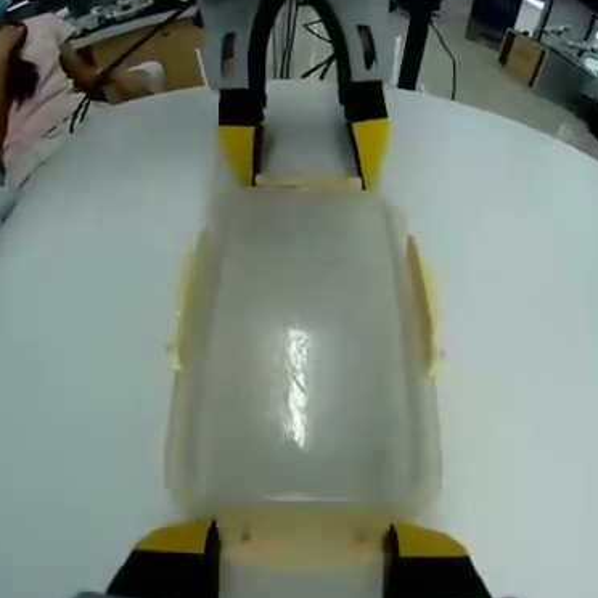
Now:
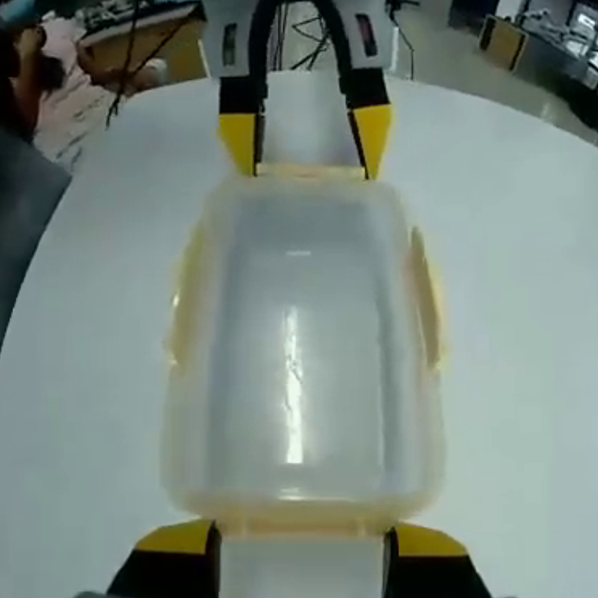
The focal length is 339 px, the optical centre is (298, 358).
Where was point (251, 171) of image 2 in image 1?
moved
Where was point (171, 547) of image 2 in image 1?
on the gripper
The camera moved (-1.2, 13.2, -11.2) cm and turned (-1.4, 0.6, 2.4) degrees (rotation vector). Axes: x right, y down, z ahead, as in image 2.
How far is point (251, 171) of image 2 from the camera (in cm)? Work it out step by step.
Same point in image 1: it moved, so can't triangulate
Depth ≈ 17.2 cm
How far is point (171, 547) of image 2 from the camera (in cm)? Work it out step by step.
Same point in image 1: it moves with the camera, so can't triangulate
Depth ≈ 8.3 cm
